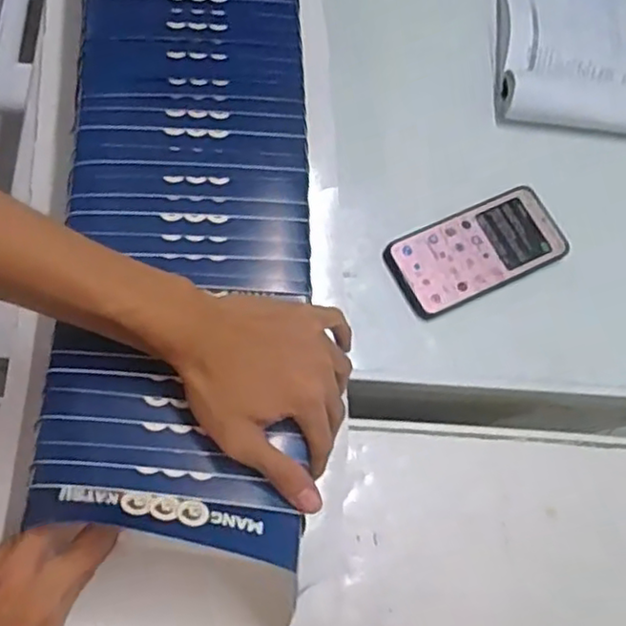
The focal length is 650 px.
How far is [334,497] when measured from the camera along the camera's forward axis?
537 mm

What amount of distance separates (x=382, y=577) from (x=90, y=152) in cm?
40.1

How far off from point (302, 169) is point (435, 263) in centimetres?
17.7

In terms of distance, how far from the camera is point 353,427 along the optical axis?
557 millimetres

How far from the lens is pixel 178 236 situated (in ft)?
1.504

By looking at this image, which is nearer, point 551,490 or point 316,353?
point 316,353

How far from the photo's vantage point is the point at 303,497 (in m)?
0.398

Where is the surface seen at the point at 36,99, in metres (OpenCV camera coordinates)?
(-0.269, -0.207, 0.601)

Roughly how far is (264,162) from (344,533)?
300 millimetres

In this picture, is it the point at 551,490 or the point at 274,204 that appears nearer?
the point at 274,204

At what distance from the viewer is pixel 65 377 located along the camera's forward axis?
40.7cm

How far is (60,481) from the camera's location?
382 mm

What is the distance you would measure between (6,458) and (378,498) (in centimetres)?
30.5

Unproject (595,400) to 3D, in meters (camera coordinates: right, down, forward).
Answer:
(0.247, 0.078, 0.622)

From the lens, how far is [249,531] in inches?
15.06

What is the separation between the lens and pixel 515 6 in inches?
28.91

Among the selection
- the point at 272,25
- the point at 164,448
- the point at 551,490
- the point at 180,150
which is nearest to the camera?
the point at 164,448

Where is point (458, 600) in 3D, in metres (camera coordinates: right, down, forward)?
(0.112, 0.229, 0.541)

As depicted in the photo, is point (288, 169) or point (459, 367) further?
point (459, 367)

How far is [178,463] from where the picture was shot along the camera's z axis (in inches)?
15.72

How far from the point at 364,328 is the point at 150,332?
0.262 meters

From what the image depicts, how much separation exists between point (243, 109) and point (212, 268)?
0.447ft

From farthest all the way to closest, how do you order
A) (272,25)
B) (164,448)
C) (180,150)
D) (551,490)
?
(551,490) > (272,25) > (180,150) > (164,448)
